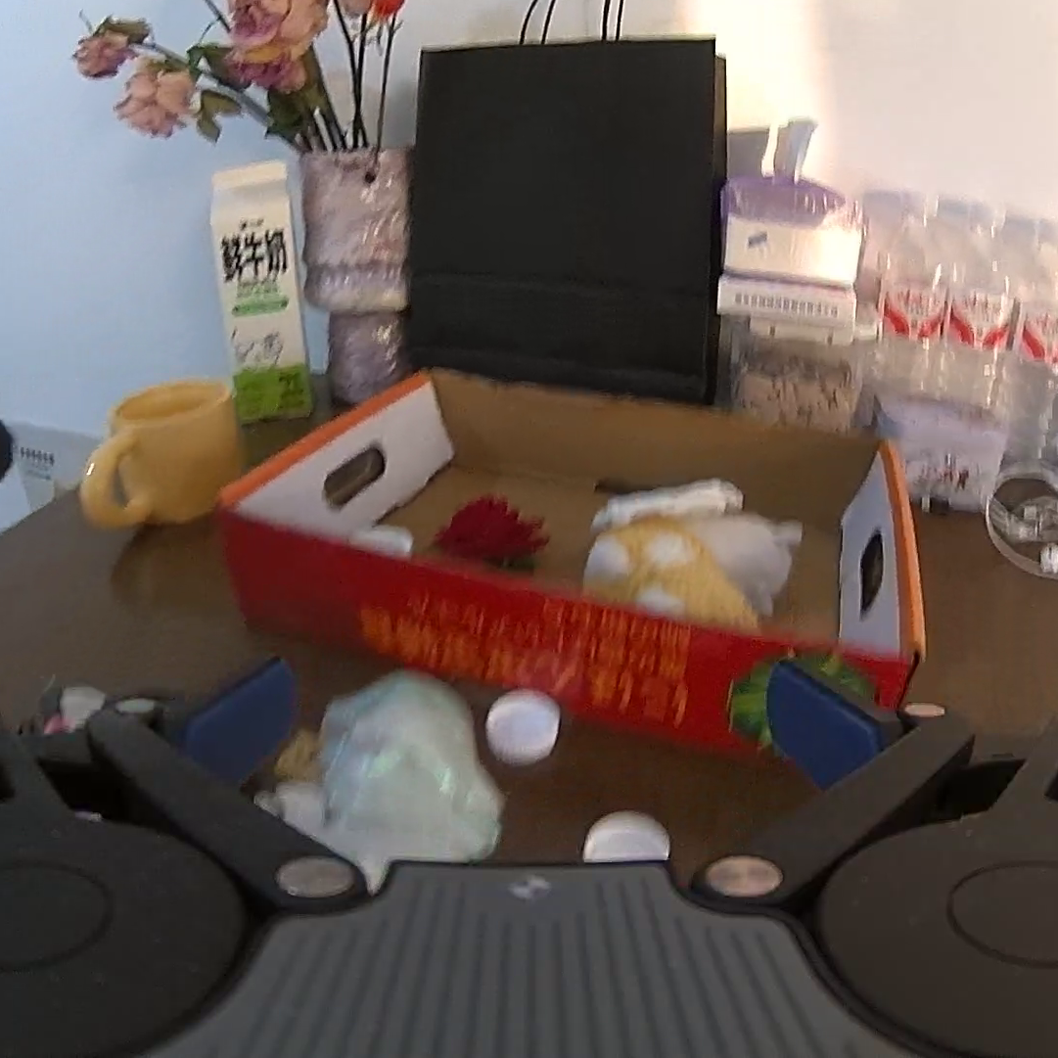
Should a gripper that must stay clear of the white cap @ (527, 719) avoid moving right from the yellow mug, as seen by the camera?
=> Yes.
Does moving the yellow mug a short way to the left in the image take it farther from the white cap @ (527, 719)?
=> Yes.
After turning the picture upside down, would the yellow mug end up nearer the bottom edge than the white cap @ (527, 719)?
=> Yes.
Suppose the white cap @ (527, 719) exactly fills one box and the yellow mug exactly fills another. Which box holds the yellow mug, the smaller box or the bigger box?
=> The bigger box.
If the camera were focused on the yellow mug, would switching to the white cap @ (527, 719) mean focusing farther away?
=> No.
